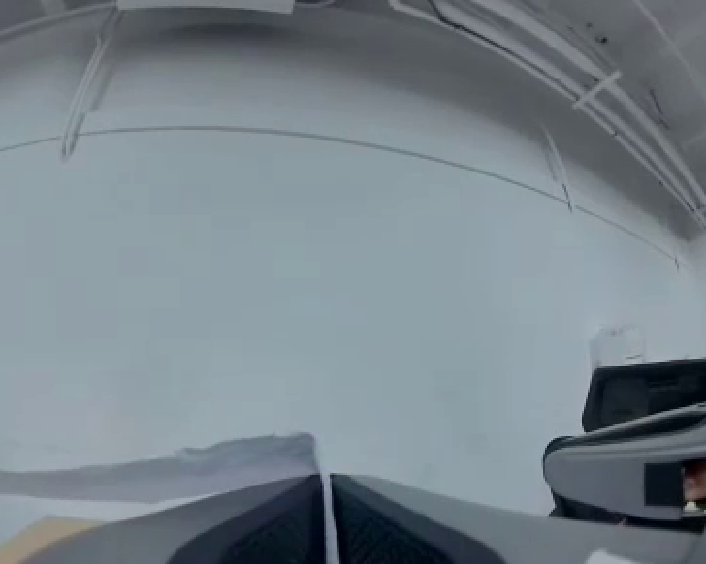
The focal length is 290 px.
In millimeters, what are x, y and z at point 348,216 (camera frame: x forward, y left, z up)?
(1103, 17, 248)

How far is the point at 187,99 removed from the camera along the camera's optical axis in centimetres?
107.5

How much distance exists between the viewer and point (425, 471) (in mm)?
864

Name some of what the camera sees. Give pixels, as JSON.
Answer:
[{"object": "sheet", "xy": [132, 470]}]

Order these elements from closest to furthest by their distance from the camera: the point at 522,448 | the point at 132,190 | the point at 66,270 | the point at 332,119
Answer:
the point at 66,270 < the point at 132,190 < the point at 522,448 < the point at 332,119

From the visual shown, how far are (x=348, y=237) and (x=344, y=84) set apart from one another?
91.2 centimetres

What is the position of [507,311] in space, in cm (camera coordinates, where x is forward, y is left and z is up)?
(122.8, -68.5, -11.2)

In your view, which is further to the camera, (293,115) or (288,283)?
(293,115)

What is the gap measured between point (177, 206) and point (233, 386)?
63.3 centimetres

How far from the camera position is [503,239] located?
137.5 centimetres

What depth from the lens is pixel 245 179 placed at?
3.334ft

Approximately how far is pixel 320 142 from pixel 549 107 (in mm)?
2488

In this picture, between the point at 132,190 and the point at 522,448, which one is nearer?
the point at 132,190

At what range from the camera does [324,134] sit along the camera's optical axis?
3.979 ft

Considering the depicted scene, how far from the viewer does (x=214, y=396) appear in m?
0.74

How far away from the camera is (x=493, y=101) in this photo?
6.201 ft

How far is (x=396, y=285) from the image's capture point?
107.1 cm

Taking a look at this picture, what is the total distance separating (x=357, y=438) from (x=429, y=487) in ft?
1.10
